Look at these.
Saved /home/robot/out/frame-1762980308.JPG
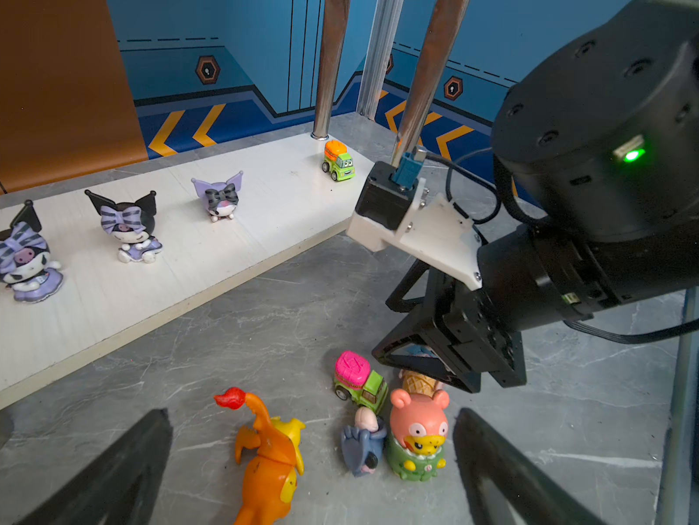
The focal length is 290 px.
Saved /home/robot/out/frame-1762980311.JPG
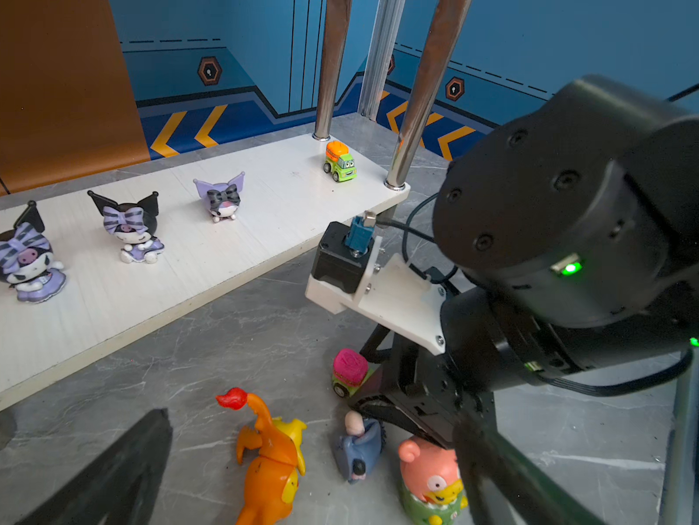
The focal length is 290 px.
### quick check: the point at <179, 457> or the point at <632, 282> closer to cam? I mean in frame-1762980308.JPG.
the point at <632, 282>

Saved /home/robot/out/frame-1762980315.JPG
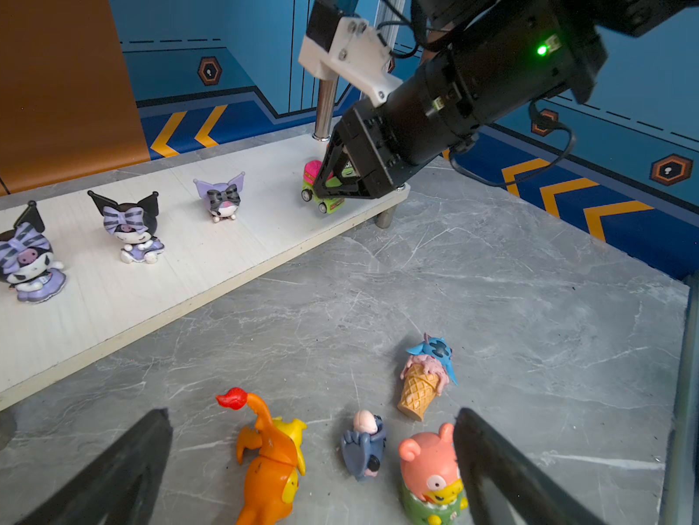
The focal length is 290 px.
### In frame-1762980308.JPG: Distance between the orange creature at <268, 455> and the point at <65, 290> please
around 20.1 cm

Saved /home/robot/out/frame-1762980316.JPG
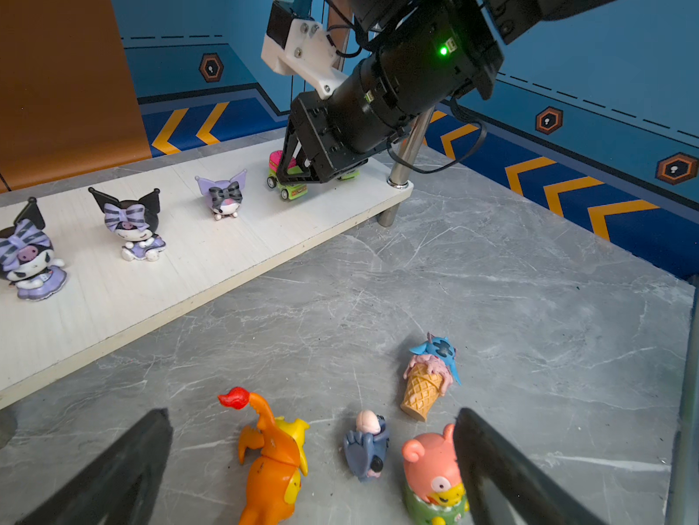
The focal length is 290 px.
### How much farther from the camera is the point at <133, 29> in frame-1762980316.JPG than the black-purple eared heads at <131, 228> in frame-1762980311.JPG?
16.6 cm

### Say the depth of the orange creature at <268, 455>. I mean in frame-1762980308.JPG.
around 20.0 cm

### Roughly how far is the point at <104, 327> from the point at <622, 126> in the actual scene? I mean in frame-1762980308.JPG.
around 30.0 cm

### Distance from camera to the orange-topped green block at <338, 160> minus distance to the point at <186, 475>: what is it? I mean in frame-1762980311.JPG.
around 18.3 cm

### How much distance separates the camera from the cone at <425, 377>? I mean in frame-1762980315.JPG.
around 27.3 cm

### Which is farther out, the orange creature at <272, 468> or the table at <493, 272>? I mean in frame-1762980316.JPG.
the table

